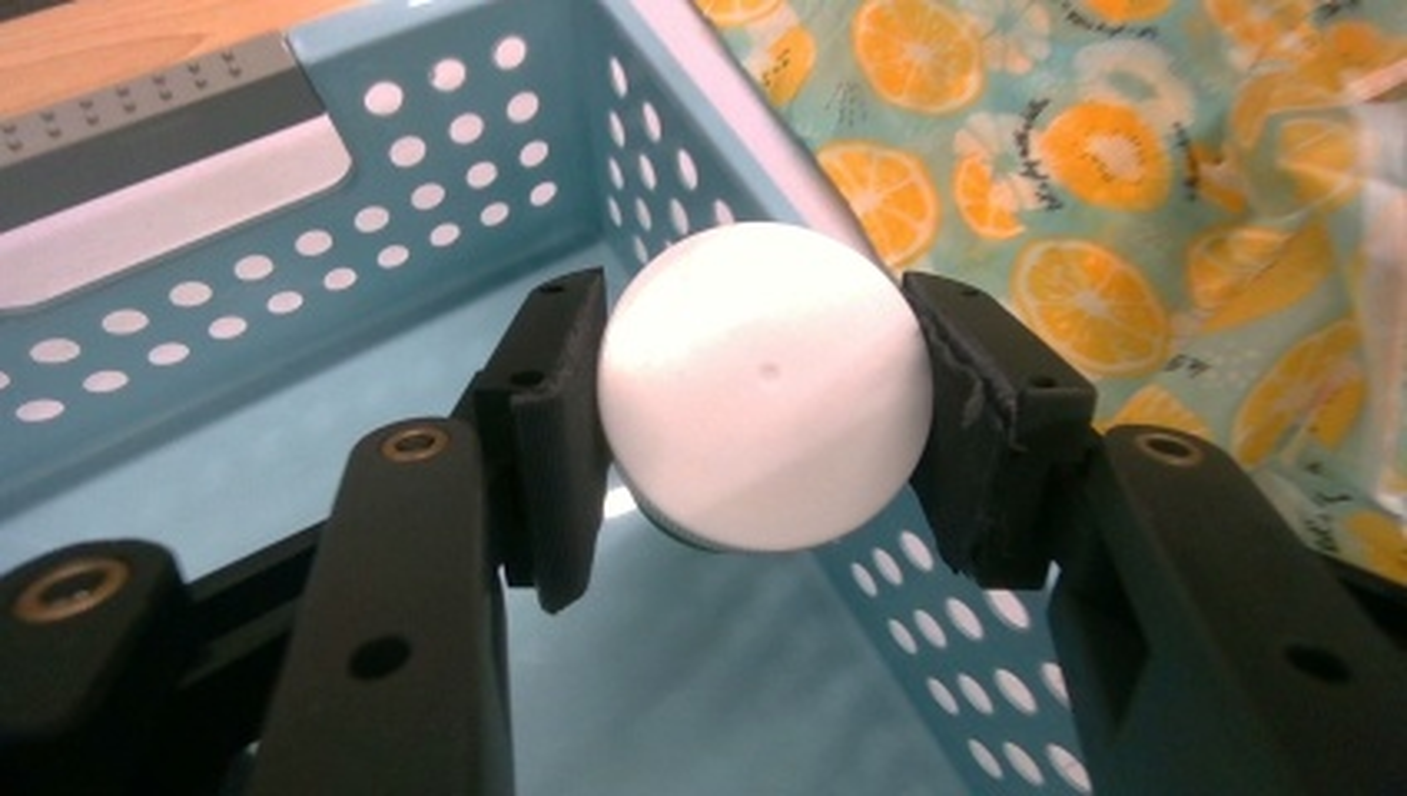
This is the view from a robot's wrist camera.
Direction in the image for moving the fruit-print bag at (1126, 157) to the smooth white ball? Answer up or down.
Down.

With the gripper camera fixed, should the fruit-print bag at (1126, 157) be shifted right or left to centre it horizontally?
Left.

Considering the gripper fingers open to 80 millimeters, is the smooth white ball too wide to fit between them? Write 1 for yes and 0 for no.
0

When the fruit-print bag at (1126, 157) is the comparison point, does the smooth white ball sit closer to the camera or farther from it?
Closer.

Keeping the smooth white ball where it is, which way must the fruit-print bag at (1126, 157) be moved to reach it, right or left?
Left.

